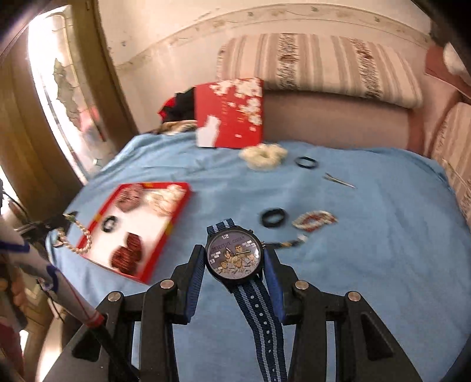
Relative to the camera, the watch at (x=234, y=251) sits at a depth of 11.1 cm.
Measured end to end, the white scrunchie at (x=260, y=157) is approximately 12.4 cm.
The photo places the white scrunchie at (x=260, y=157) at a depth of 46.1 cm.
